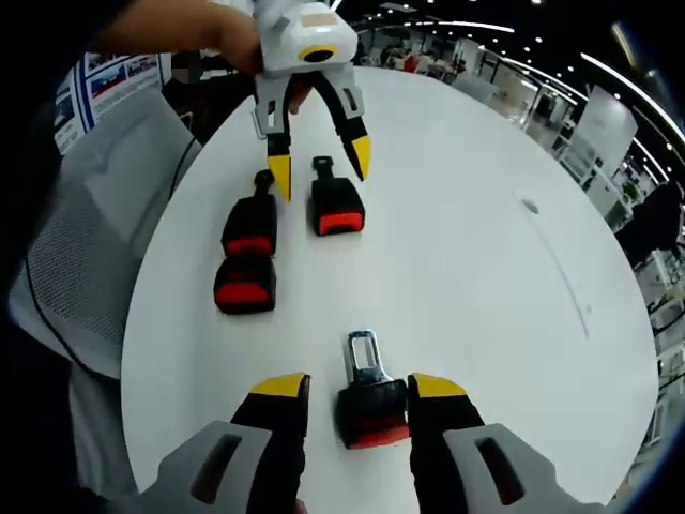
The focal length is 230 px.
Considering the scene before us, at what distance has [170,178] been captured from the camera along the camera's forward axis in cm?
27.8

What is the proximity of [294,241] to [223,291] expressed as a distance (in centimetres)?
9.4

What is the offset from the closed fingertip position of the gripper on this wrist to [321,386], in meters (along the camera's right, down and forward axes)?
(-0.026, 0.030, 0.030)

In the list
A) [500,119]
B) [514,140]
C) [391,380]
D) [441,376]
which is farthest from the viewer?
[500,119]

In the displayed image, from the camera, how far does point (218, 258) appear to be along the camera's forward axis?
0.692 feet

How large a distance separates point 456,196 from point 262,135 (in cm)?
26.8

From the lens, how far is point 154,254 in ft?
0.677

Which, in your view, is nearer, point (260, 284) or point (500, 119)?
point (260, 284)

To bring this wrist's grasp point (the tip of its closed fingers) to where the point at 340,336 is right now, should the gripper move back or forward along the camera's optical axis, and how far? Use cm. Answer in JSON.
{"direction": "forward", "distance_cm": 5.3}

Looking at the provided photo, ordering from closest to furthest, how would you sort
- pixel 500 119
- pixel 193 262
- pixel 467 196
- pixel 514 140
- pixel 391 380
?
1. pixel 391 380
2. pixel 193 262
3. pixel 467 196
4. pixel 514 140
5. pixel 500 119

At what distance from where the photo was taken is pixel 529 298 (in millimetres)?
210

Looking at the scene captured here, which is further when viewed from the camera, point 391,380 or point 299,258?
point 299,258

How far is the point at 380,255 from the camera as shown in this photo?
227 mm

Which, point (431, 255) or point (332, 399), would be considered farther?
point (431, 255)

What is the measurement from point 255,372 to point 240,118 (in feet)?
1.888

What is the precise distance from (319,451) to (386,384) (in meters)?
0.075

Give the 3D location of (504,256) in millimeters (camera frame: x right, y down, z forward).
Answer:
(198, -12, 242)

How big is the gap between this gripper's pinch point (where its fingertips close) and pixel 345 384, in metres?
0.044

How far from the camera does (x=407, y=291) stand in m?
0.206

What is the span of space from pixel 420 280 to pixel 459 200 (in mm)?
161

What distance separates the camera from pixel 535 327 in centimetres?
19.0

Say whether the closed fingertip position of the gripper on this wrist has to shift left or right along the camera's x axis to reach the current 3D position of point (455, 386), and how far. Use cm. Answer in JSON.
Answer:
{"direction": "right", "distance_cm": 4.2}

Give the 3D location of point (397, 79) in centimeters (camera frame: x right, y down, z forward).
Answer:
(24.8, -96.7, 86.9)

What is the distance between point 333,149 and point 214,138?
283mm

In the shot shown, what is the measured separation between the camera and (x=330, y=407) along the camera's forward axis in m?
0.147

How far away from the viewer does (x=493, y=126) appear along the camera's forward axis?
23.50 inches

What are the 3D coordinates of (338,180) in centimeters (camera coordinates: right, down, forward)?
(-1.3, -9.8, 24.8)
